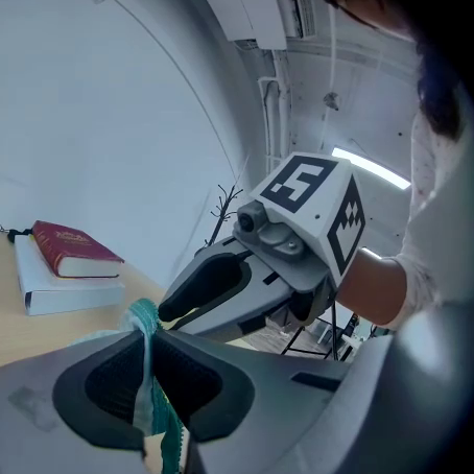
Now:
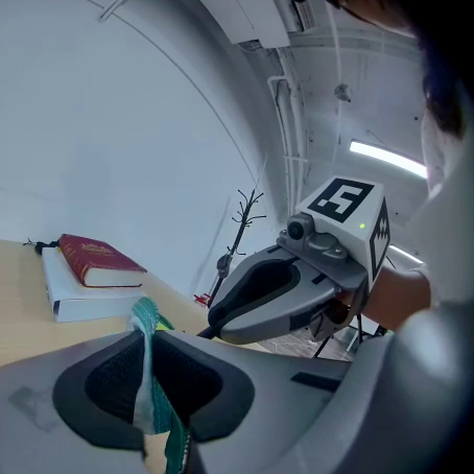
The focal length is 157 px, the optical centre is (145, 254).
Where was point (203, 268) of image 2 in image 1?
[180, 260]
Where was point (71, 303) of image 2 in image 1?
[44, 294]
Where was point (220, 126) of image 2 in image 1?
[206, 120]
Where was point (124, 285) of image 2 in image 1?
[100, 276]
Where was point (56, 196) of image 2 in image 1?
[32, 181]
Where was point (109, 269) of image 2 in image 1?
[84, 259]
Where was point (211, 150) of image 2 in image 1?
[195, 143]
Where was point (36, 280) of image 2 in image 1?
[7, 270]
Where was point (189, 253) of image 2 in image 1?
[167, 244]
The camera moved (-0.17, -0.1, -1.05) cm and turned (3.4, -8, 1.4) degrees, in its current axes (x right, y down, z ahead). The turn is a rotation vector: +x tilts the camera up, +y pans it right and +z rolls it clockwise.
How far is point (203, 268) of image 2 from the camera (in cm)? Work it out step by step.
Same point in image 1: (180, 260)
Lens distortion: small
Corrected for the turn = (180, 260) rotated by (-3.4, 8, -1.4) degrees = (204, 269)
Parallax in x = 204 - 203 = 1 px, too small to triangulate
Estimated depth: about 171.8 cm
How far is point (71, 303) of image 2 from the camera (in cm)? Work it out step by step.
Same point in image 1: (44, 294)
Lens distortion: too large to triangulate
Estimated depth: about 29.1 cm
